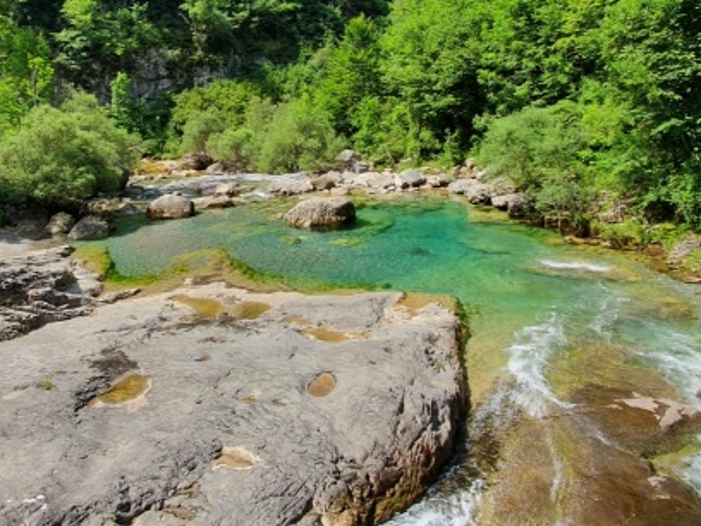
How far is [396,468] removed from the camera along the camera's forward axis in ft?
25.4

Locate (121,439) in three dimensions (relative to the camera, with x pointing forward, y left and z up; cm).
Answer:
(747, 311, -230)

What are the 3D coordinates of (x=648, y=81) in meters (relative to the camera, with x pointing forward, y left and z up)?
(17.38, -9.57, 5.99)

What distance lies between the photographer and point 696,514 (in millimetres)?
7356

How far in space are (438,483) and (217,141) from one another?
124 ft

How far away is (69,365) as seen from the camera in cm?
918

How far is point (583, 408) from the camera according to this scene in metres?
9.52

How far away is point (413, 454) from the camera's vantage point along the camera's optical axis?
8016 millimetres

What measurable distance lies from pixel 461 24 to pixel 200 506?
3406 centimetres

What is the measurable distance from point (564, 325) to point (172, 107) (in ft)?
177

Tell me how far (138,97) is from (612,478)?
2372 inches

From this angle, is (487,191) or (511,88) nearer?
(487,191)

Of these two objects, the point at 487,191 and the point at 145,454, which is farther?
the point at 487,191

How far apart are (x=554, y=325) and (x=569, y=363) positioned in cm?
176

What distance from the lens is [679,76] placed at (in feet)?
55.2

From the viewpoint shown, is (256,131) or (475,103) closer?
(475,103)

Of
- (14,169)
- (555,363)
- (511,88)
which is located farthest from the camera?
(511,88)

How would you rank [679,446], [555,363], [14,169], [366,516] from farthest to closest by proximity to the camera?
1. [14,169]
2. [555,363]
3. [679,446]
4. [366,516]

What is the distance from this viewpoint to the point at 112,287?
15274 mm

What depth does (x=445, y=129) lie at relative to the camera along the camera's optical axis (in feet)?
118

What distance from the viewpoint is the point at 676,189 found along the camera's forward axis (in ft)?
59.1

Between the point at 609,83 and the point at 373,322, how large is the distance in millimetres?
16955

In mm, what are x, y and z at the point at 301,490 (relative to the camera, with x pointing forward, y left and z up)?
(6991, 628, -2693)
